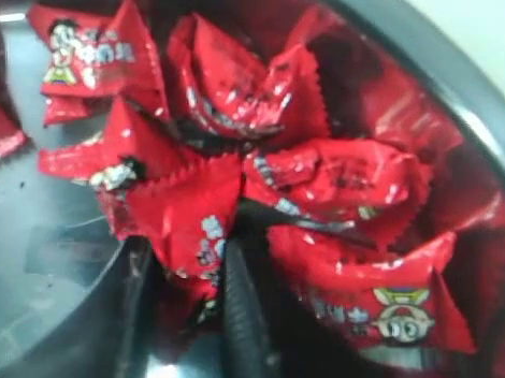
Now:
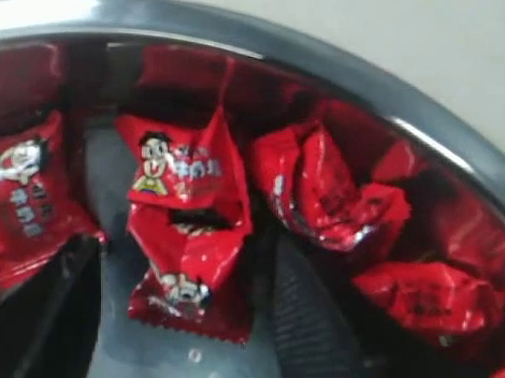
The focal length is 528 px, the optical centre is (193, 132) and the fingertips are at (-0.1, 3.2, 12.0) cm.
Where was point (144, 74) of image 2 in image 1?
out of view
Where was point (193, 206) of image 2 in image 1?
[103, 92]
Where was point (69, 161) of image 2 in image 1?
out of view
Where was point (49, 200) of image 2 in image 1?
out of view
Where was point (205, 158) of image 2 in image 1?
[113, 41]
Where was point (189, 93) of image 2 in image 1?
out of view
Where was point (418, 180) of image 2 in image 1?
[334, 47]
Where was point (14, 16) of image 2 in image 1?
out of view
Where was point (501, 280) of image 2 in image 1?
[428, 155]
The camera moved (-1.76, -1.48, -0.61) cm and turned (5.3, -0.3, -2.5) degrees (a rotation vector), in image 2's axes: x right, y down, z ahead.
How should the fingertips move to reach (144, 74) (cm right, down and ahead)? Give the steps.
Same point in image 1: out of view, so can't triangulate
Depth by eye ≈ 12.0 cm
Right of the camera = (x − centre x) × depth ÷ focal length = (144 − 193) × 12.0 ÷ 528 = -1.1 cm
Down from the camera = (y − centre y) × depth ÷ focal length = (74 − 132) × 12.0 ÷ 528 = -1.3 cm
From the fingertips = (right, down, depth) − fingertips = (-1.1, -1.3, 12.0) − (-0.1, 3.2, 12.0) = (-1.0, -4.5, 0.0) cm
Between the fingers? no
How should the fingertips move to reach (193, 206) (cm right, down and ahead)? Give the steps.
Same point in image 1: (103, 92)
Lens distortion: small
Corrected for the turn = (103, 92) rotated by (-5.3, 0.3, 2.5) degrees = (107, 137)
Disparity in x = 107 − 193 = -86 px
Pixels from centre = 107 − 193 = -86 px
Depth = (focal length × move right − pixels from centre × move ahead) ÷ disparity = (528 × (-1.76) − (-86) × (-0.61)) ÷ (-86) = (-929.28 − 52.46) ÷ (-86) = -981.74 ÷ (-86) = 11.4 cm
Right of the camera = (x − centre x) × depth ÷ focal length = (193 − 193) × 11.4 ÷ 528 = 0.0 cm
Down from the camera = (y − centre y) × depth ÷ focal length = (206 − 132) × 11.4 ÷ 528 = 1.6 cm
From the fingertips = (right, down, depth) − fingertips = (0.0, 1.6, 11.4) − (-0.1, 3.2, 12.0) = (0.1, -1.6, -0.6) cm
Between the fingers? maybe
